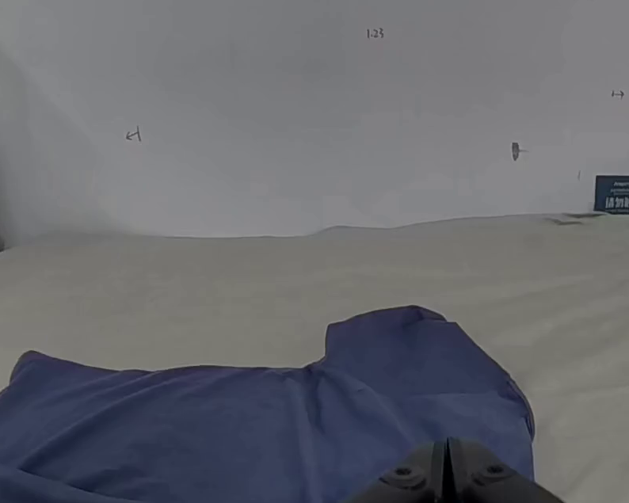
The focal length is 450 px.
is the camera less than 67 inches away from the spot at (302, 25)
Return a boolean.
true
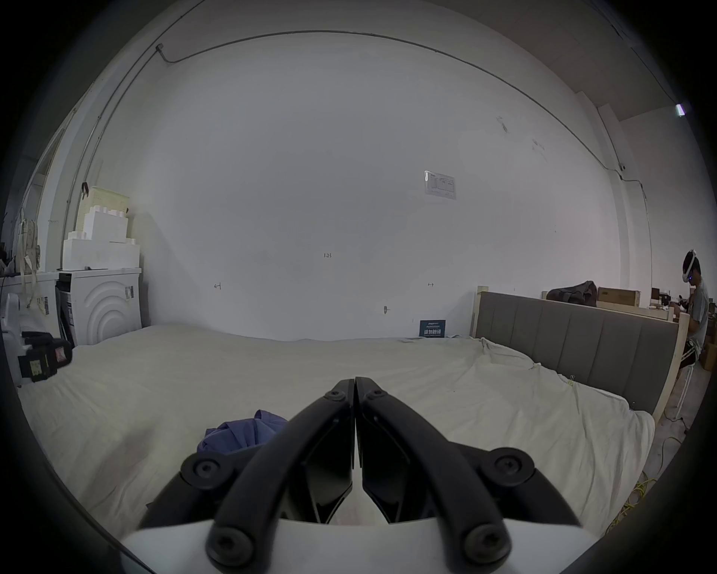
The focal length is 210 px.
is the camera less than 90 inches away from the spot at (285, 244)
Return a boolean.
true
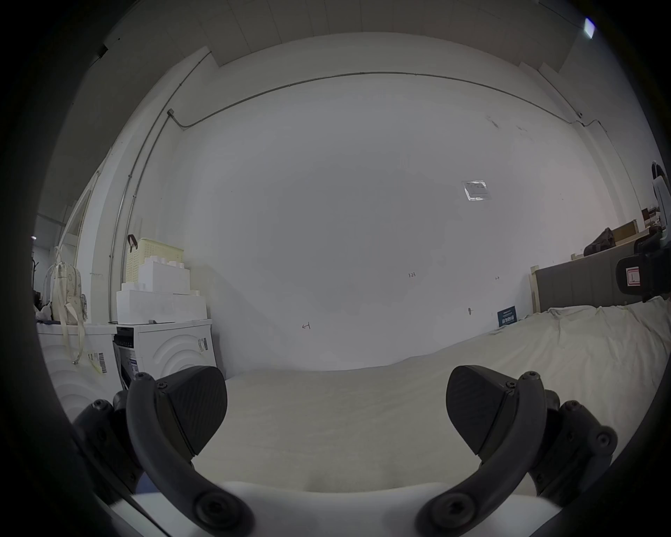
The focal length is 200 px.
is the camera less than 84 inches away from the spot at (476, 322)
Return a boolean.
true
